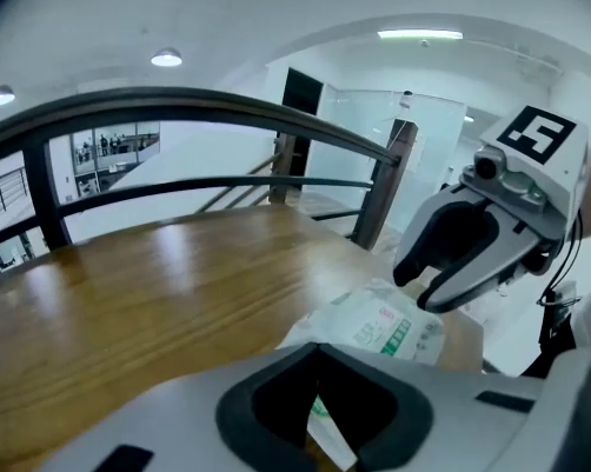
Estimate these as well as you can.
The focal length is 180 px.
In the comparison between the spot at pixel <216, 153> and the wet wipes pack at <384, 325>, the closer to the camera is the wet wipes pack at <384, 325>.
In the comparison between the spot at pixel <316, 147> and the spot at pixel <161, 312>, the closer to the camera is the spot at pixel <161, 312>.
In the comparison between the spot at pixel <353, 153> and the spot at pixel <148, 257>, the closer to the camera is the spot at pixel <148, 257>.
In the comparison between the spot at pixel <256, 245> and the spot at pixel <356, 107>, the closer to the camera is the spot at pixel <256, 245>.
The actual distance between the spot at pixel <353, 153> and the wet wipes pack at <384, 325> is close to 364.1 cm.
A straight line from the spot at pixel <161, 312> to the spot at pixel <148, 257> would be 12.7 cm long.
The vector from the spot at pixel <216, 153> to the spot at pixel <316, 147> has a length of 254.9 cm.
